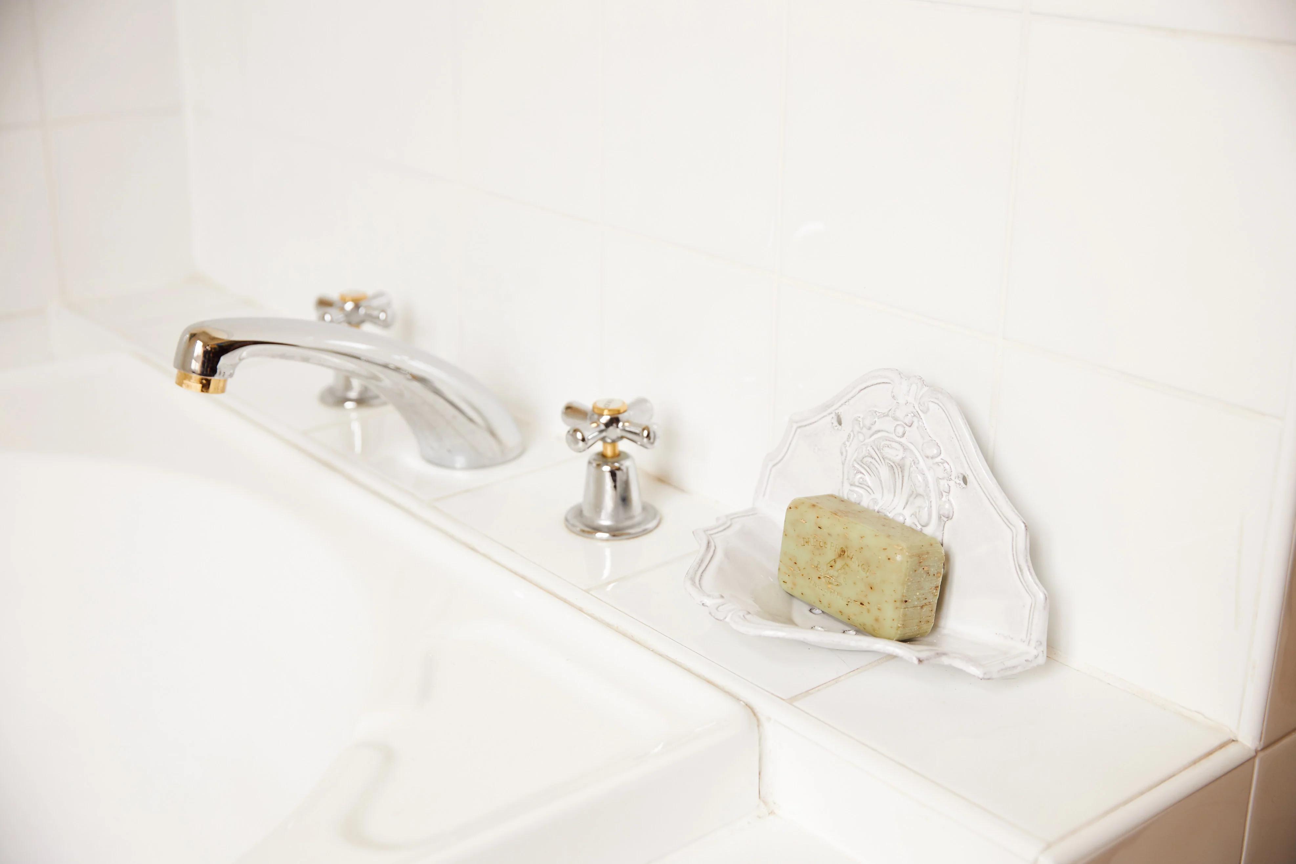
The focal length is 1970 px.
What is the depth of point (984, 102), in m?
0.88
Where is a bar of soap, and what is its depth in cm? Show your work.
Location: (861, 566)
Edges: (783, 523), (935, 606)
Span in the image = √((935 - 783)² + (606 - 523)²) = 173 px
Physical span ≈ 8.0 cm
Depth = focal length · physical span / span in the image = 1970 · 8.0 / 173 = 91.1 cm
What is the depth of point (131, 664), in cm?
117.3
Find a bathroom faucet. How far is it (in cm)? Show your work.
Location: (370, 362)
Edges: (185, 328), (517, 429)
Span in the image = √((517 - 185)² + (429 - 328)²) = 347 px
Physical span ≈ 19.3 cm
Depth = focal length · physical span / span in the image = 1970 · 19.3 / 347 = 109.6 cm
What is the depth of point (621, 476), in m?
1.05
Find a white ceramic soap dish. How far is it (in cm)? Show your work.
Location: (898, 483)
Edges: (756, 489), (1043, 590)
Span in the image = √((1043 - 756)² + (590 - 489)²) = 304 px
Physical span ≈ 14.4 cm
Depth = focal length · physical span / span in the image = 1970 · 14.4 / 304 = 93.3 cm
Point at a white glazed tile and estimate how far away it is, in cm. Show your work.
Location: (1016, 739)
Edges: (798, 704), (1222, 742)
Span in the image = √((1222 - 798)² + (742 - 704)²) = 426 px
Physical span ≈ 18.6 cm
Depth = focal length · physical span / span in the image = 1970 · 18.6 / 426 = 86.0 cm
